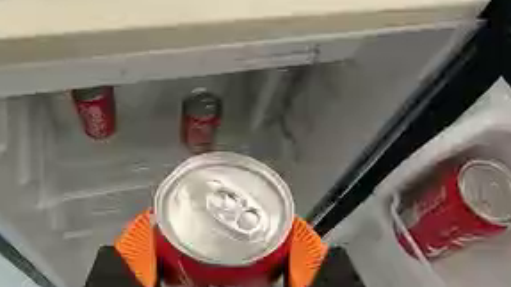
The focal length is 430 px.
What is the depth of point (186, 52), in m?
0.277
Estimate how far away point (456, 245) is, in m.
0.350
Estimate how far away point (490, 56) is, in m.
0.322
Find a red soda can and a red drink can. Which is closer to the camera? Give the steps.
Red soda can: pixel (474, 200), depth ≈ 31.6 cm
Red drink can: pixel (225, 205), depth ≈ 17.3 cm
Depths: 17.3 < 31.6
Answer: red drink can
